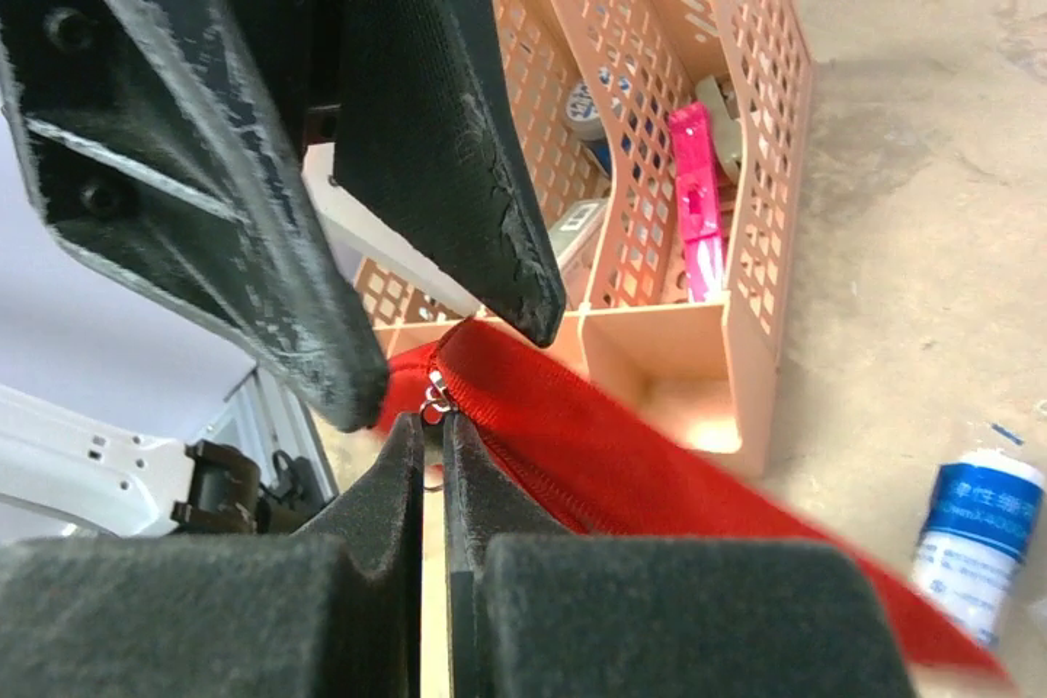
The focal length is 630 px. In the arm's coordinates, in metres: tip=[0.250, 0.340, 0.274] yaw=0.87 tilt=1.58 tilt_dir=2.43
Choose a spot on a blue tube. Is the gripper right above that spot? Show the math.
Blue tube: pixel (977, 524)
Where the gripper would land: (435, 423)
Error right in the picture ≈ 0.100 m
Error up in the picture ≈ 0.029 m (as if seen from straight overhead; perspective puts the point's pixel below the landing spot)
Picture right, in the arm's axes = (cos(yaw), sin(yaw)) = (cos(0.87), sin(0.87)) = (0.645, 0.764)
Picture up, in the arm's axes = (-sin(yaw), cos(yaw)) = (-0.764, 0.645)
Move = error right * picture right + error up * picture up = 0.100 * (0.645, 0.764) + 0.029 * (-0.764, 0.645) = (0.042, 0.095) m
New position = tip + move = (0.250, 0.340) + (0.042, 0.095) = (0.292, 0.435) m
Length of the move = sqrt(0.042^2 + 0.095^2) = 0.104 m
Lined up (within 0.02 m)? 0.104 >= 0.02, so no
